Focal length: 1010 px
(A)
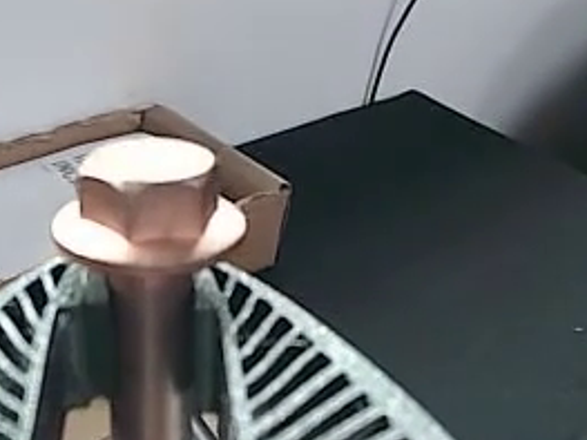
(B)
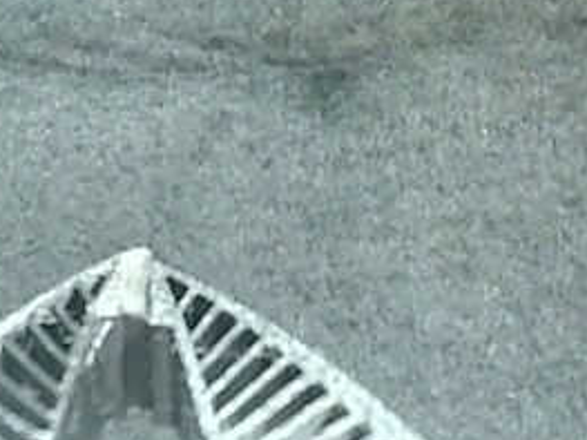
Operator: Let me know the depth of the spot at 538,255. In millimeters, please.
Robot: 187
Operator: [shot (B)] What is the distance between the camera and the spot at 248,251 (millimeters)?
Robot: 179
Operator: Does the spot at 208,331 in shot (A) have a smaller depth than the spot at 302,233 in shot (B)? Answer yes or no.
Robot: Yes
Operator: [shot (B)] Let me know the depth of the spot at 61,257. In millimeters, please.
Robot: 174
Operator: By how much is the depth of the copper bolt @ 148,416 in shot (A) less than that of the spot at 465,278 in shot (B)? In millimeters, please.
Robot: 57
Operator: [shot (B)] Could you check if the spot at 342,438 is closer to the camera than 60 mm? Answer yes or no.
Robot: No
